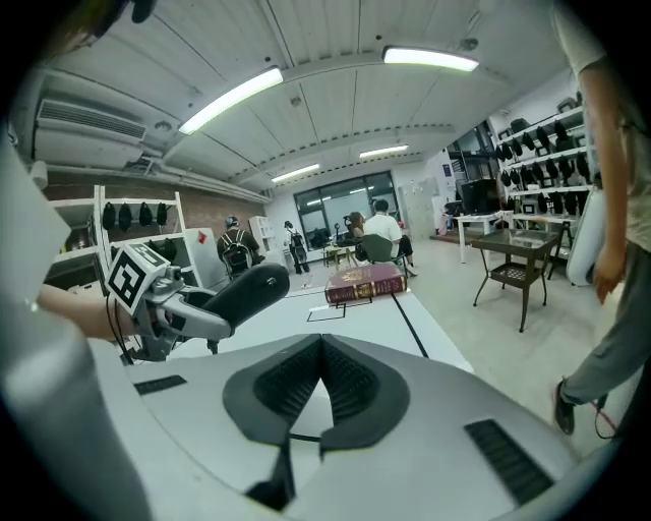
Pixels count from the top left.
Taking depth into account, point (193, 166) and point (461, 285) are 4.75 m apart.
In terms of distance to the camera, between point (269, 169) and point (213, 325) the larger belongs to point (269, 169).
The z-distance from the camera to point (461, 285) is 1.56 m.
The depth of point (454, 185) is 4.16 m.
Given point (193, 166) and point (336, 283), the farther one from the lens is point (193, 166).
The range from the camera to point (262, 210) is 5.01 m.
